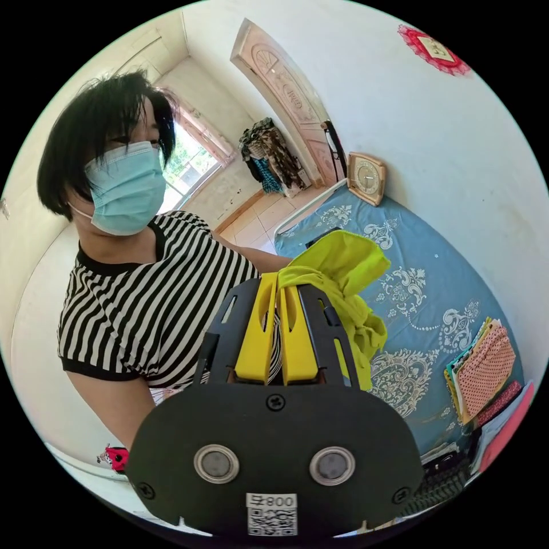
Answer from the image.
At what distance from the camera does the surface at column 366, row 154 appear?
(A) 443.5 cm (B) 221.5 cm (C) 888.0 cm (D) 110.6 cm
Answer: D
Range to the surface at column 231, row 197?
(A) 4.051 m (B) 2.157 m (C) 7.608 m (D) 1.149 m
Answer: A
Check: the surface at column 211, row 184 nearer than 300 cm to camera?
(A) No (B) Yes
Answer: A
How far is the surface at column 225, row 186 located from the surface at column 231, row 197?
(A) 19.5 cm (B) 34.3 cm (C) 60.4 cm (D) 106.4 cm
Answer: B
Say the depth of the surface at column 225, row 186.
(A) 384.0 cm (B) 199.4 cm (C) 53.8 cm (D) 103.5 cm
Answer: A
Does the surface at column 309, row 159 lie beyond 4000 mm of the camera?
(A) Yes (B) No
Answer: B
